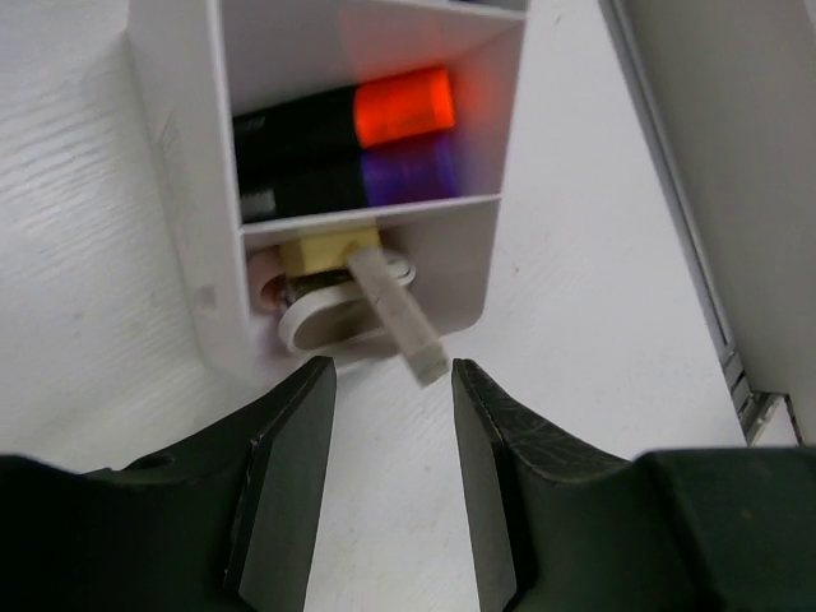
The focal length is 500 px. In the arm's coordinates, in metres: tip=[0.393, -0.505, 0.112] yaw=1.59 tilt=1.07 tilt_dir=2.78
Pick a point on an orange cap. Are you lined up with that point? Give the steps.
Orange cap: pixel (406, 105)
Going straight down, the gripper lands at: (357, 365)
Offset right in the image ≈ 0.010 m
Offset up in the image ≈ 0.087 m
Image right, in the arm's axes = (cos(yaw), sin(yaw)) = (cos(1.59), sin(1.59)) = (-0.019, 1.000)
Image up, in the arm's axes = (-sin(yaw), cos(yaw)) = (-1.000, -0.019)
Move = offset right × image right + offset up × image up = 0.010 × (-0.019, 1.000) + 0.087 × (-1.000, -0.019) = (-0.087, 0.008) m
Goal = tip + move = (0.393, -0.505) + (-0.087, 0.008) = (0.306, -0.497) m
Distance to move = √((-0.087)² + 0.008²) = 0.087 m
Lined up (within 0.02 m)? 0.087 ≥ 0.02, so no
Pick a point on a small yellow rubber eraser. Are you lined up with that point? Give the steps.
Small yellow rubber eraser: pixel (315, 254)
Going straight down, the gripper lands at: (357, 365)
Offset right in the image ≈ -0.009 m
Offset up in the image ≈ 0.039 m
Image right, in the arm's axes = (cos(yaw), sin(yaw)) = (cos(1.59), sin(1.59)) = (-0.019, 1.000)
Image up, in the arm's axes = (-sin(yaw), cos(yaw)) = (-1.000, -0.019)
Move = offset right × image right + offset up × image up = -0.009 × (-0.019, 1.000) + 0.039 × (-1.000, -0.019) = (-0.039, -0.010) m
Goal = tip + move = (0.393, -0.505) + (-0.039, -0.010) = (0.354, -0.515) m
Distance to move = √((-0.039)² + (-0.010)²) = 0.040 m
Lined up (within 0.02 m)? 0.040 ≥ 0.02, so no
